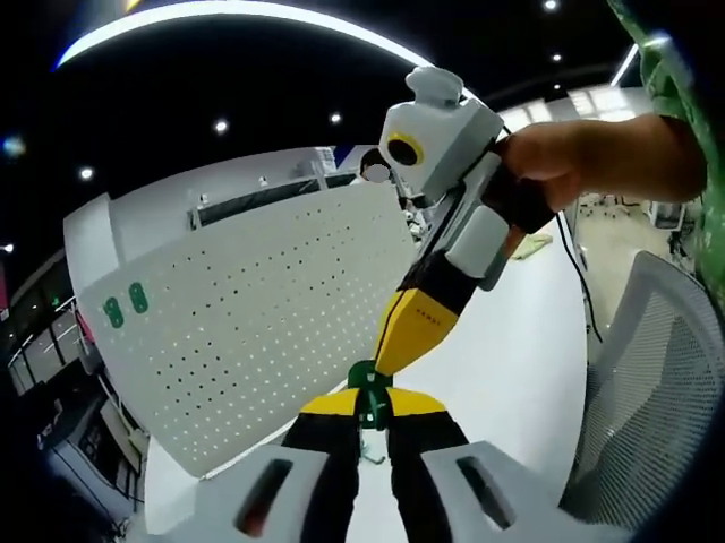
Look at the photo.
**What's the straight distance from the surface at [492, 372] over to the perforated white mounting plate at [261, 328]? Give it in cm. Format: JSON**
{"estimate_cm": 37.5}

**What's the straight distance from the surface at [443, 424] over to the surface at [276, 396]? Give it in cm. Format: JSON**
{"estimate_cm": 37.3}

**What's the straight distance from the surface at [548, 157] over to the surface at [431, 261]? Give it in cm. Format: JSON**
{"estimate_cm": 11.8}

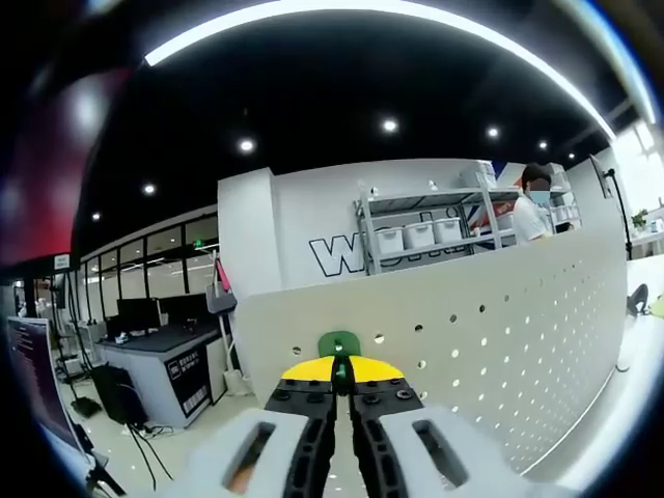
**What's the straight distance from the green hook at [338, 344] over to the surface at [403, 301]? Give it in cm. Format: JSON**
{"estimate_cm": 4.7}

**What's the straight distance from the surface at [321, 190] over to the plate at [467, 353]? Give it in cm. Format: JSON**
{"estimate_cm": 273.2}

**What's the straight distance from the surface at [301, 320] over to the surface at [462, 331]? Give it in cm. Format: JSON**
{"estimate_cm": 10.7}

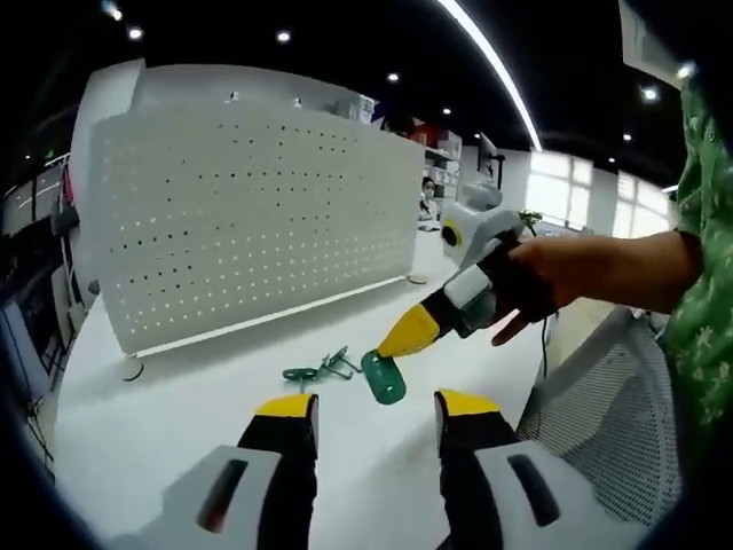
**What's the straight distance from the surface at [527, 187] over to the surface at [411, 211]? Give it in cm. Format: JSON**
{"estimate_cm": 555.3}

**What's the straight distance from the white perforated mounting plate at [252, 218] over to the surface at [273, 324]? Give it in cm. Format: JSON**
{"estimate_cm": 18.7}

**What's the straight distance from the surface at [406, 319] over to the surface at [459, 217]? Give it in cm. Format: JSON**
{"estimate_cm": 11.3}

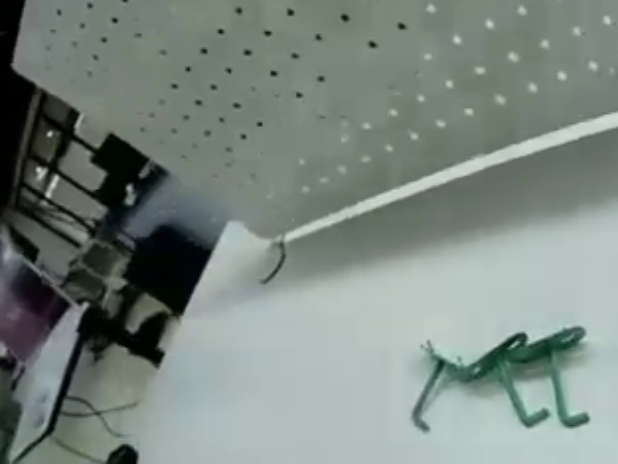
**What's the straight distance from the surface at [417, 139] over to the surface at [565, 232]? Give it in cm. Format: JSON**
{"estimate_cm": 13.6}

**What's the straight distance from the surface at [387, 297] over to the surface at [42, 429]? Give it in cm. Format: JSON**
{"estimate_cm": 55.3}

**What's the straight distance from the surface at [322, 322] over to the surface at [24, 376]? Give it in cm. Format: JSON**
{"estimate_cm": 407.9}

